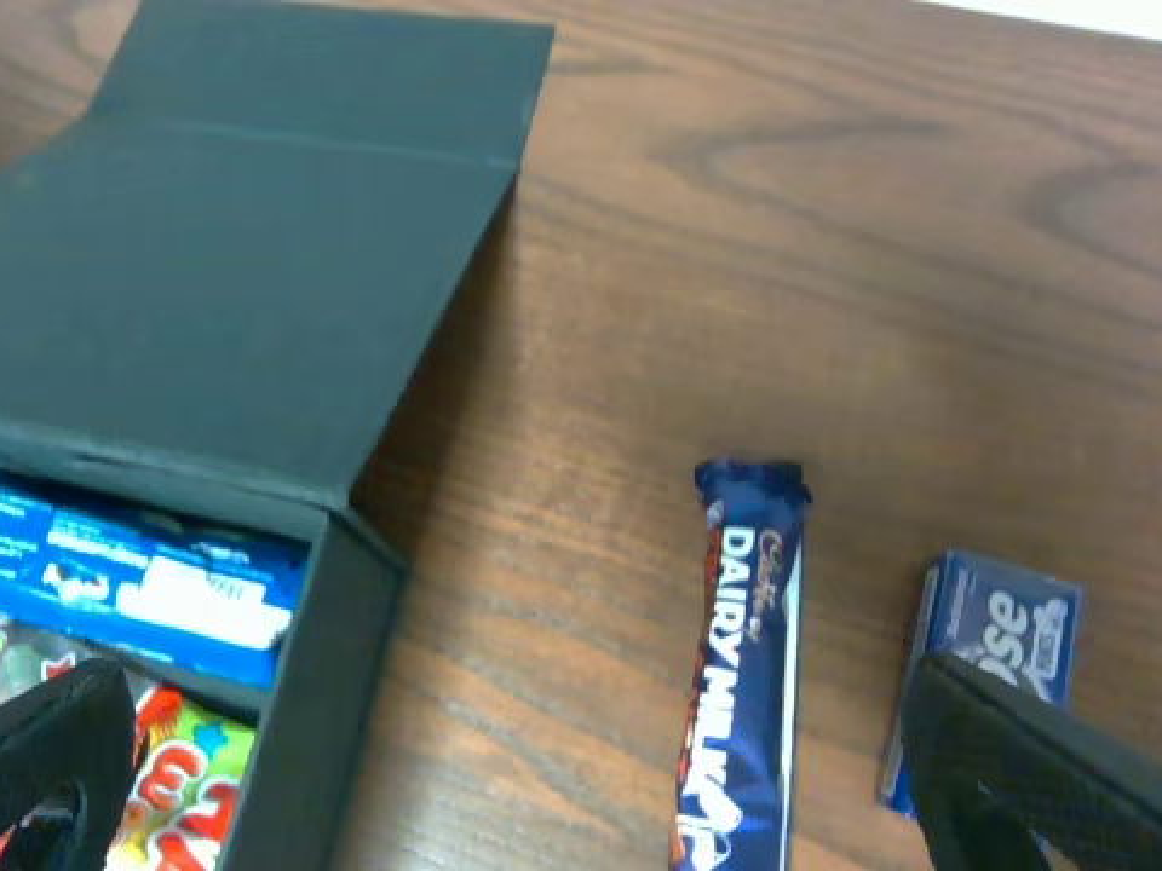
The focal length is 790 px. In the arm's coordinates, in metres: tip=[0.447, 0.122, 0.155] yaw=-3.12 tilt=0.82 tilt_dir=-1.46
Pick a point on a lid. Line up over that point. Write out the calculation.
Lid: pixel (160, 310)
Where the gripper would land: (558, 738)
Error right in the image ≈ -0.118 m
Error up in the image ≈ 0.124 m
Image right, in the arm's axes = (cos(yaw), sin(yaw)) = (cos(-3.12), sin(-3.12)) = (-1.000, -0.022)
Image up, in the arm's axes = (-sin(yaw), cos(yaw)) = (0.022, -1.000)
Move = error right × image right + error up × image up = -0.118 × (-1.000, -0.022) + 0.124 × (0.022, -1.000) = (0.121, -0.121) m
Target = tip + move = (0.447, 0.122) + (0.121, -0.121) = (0.568, 0.001) m
Length of the move = √(0.121² + (-0.121)²) = 0.171 m
Lined up before the move (within 0.02 m)? 0.171 ≥ 0.02, so no
